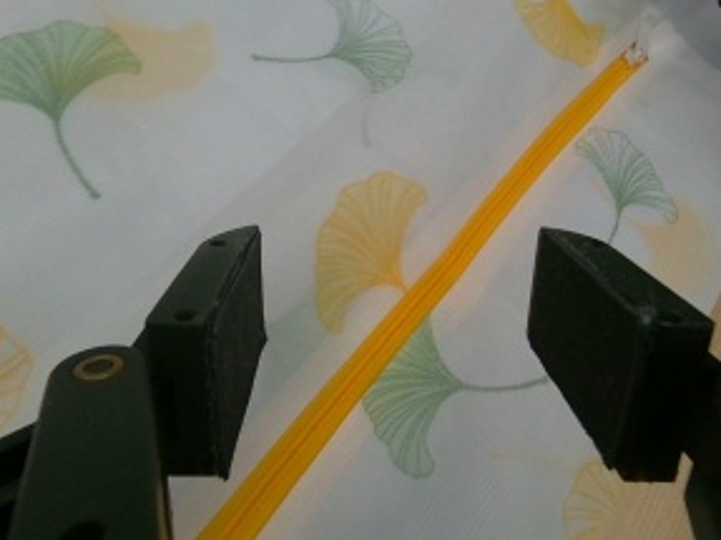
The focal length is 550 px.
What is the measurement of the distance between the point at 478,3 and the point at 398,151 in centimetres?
8.8

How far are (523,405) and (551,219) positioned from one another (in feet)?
0.239

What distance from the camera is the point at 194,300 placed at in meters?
0.079

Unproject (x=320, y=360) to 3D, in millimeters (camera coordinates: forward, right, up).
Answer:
(168, -12, -28)

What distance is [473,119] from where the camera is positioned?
21.4 centimetres

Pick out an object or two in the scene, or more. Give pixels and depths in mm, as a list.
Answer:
- yellow zipper (403,337): 177 mm

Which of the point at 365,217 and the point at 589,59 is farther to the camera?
the point at 589,59

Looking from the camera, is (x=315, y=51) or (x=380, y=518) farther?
(x=315, y=51)

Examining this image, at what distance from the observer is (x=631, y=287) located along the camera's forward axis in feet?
0.266

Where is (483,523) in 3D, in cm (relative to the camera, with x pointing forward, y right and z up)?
(16.8, 3.7, -7.7)

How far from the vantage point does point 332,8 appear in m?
0.210

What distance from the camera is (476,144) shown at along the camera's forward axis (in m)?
0.211

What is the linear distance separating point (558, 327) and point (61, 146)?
0.494ft

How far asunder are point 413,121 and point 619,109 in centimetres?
10.2

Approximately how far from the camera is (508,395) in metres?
0.182

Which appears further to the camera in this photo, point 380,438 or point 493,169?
point 493,169

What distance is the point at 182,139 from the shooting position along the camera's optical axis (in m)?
0.176

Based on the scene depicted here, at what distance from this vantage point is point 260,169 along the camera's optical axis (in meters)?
0.181
